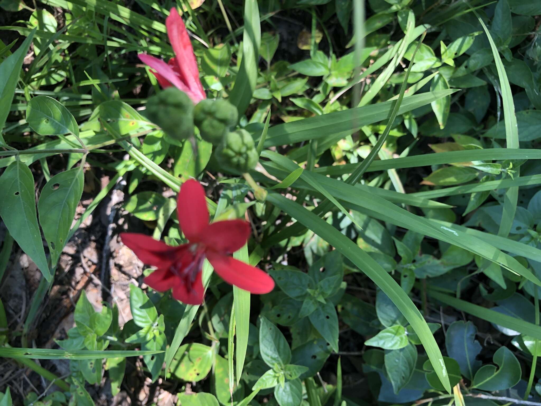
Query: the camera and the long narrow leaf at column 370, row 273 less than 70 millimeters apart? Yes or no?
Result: no
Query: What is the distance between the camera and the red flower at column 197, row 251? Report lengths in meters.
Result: The depth is 0.140 meters.
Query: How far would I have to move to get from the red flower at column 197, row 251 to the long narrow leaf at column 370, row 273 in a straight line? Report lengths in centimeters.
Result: Just about 6.2 centimeters.
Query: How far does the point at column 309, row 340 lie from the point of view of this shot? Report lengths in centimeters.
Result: I'd estimate 20.5 centimeters.
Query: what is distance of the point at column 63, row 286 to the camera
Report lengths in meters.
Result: About 0.239 meters.
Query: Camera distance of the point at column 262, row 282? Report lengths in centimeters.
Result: About 12.7 centimeters from the camera.
